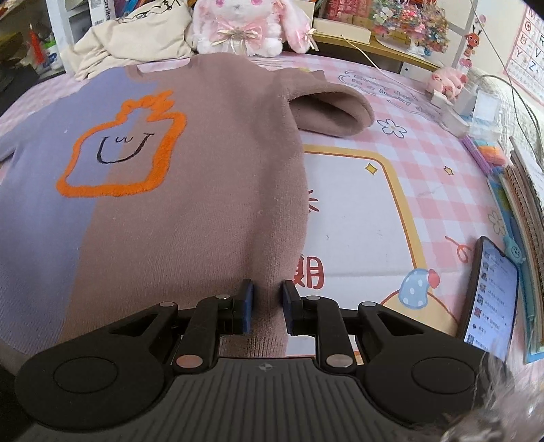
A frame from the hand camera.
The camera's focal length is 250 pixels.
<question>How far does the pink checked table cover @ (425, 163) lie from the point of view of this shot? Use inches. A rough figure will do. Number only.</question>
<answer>10</answer>
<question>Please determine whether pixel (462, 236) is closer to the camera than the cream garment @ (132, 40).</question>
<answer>Yes</answer>
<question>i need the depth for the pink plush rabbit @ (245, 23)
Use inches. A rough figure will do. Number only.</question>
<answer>13</answer>
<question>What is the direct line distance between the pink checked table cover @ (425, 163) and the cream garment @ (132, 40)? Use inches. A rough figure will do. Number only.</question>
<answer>22</answer>
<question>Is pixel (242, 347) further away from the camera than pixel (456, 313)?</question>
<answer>No</answer>
